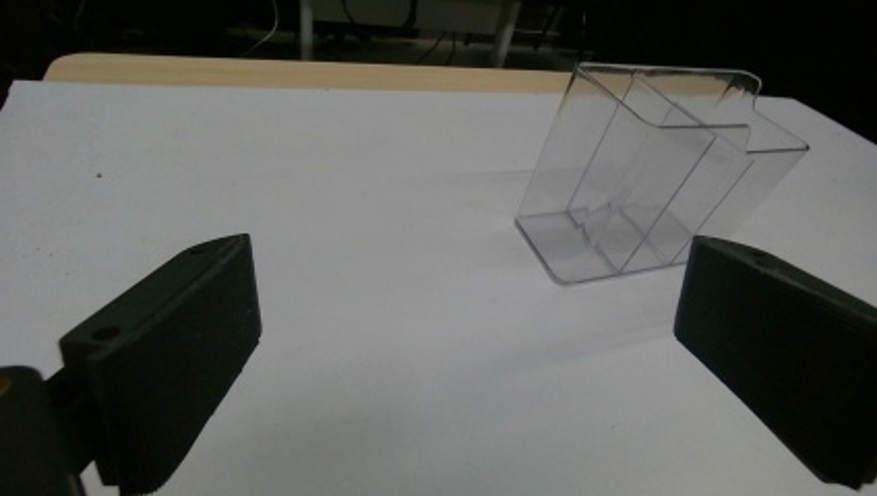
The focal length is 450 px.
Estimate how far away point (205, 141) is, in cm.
29.4
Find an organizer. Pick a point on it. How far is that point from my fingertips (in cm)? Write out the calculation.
Where the fingertips would meet: pixel (478, 256), depth ≈ 11.2 cm
Organizer: pixel (650, 174), depth ≈ 23.2 cm
Ahead = object depth - fingertip depth = 23.2 - 11.2 = 12.0 cm
Right of the fingertips ≈ 10.0 cm
Down from the fingertips ≈ -4.0 cm
Total distance = √(ahead² + right² + down²) = √(12.0² + 10.0² + (-4.0)²) = 16.1 cm
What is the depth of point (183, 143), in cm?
28.8
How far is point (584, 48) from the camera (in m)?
2.283
